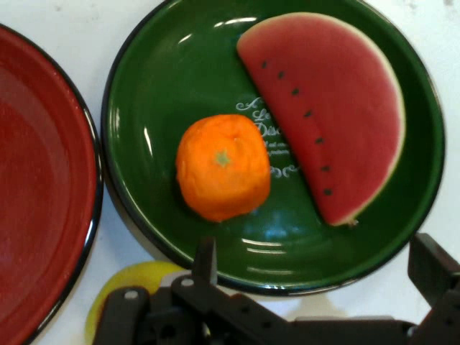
open gripper how much for the orange fruit @ (223, 163)? (Unit: centimetres) Return JSON. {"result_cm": 6}
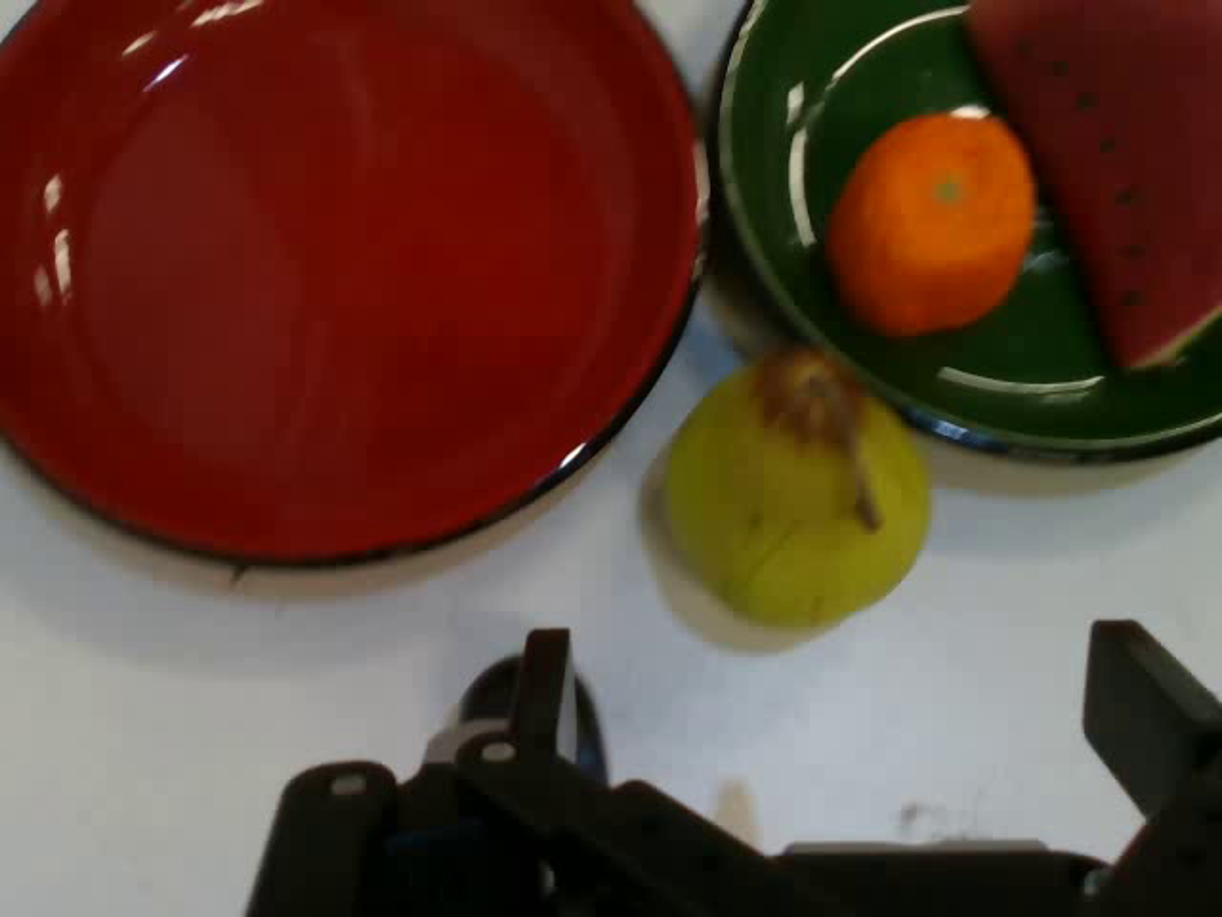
open gripper how much for the yellow-green pear @ (795, 472)? (Unit: centimetres) Return JSON. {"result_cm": 7}
